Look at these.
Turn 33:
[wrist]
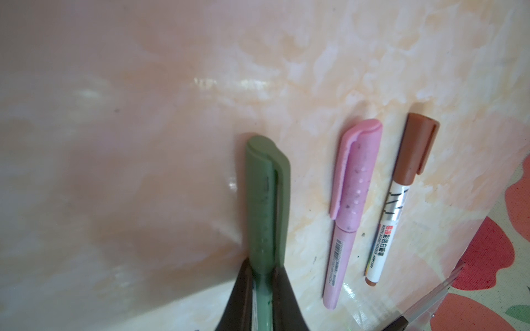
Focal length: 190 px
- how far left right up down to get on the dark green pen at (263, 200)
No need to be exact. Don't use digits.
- Right zero centimetres and up four centimetres
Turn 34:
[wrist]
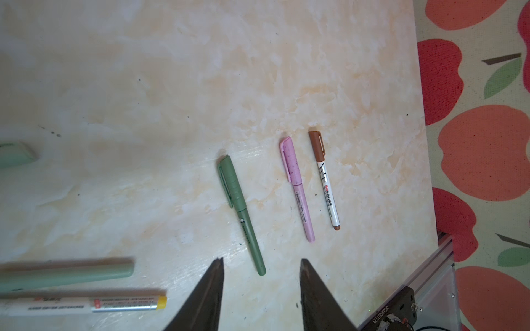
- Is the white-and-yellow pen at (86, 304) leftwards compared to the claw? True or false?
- True
